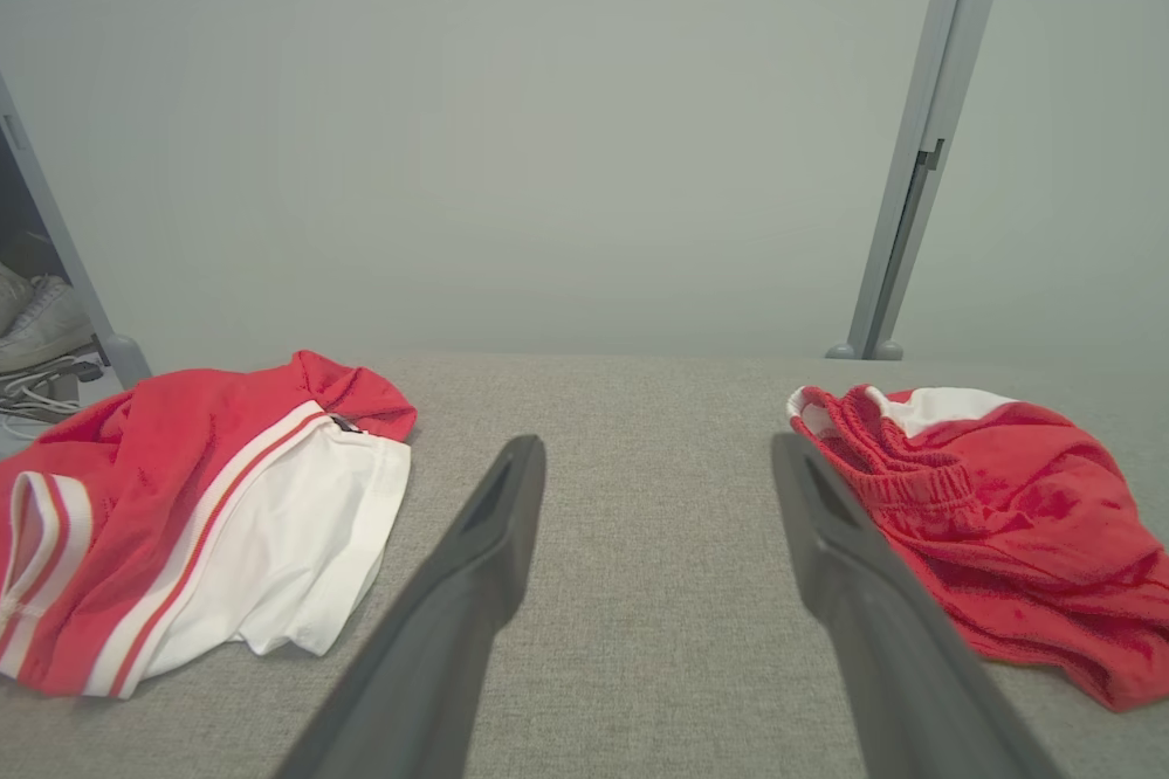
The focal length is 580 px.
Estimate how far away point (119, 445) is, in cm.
28.0
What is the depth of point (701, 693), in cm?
22.3
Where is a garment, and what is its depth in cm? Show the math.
Position in the image: (1068, 617)
Edges: (911, 391), (1159, 697)
Apparent size = sqrt((1159 - 911)**2 + (697 - 391)**2) = 394 px
Actual size ~ 17.6 cm
Distance from the camera = focal length * actual size / apparent size = 580 * 17.6 / 394 = 25.9 cm
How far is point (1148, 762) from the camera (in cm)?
20.9
